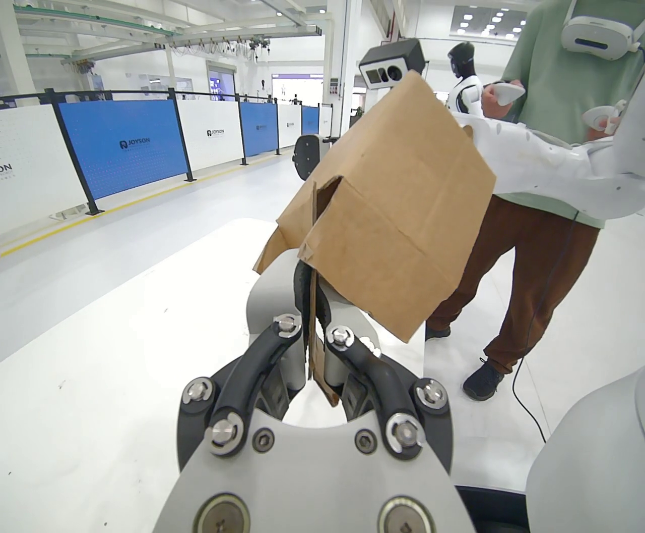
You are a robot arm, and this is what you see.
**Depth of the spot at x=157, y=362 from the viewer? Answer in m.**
About 0.351 m.

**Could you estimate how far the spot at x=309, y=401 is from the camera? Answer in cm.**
Maybe 31.5 cm.

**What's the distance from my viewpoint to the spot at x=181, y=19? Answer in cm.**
About 432.7 cm.

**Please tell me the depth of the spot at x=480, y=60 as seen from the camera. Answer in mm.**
I'd say 4627 mm.

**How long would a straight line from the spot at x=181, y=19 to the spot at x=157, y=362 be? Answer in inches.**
About 271.8 in apart.

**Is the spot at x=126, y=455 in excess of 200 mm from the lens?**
yes

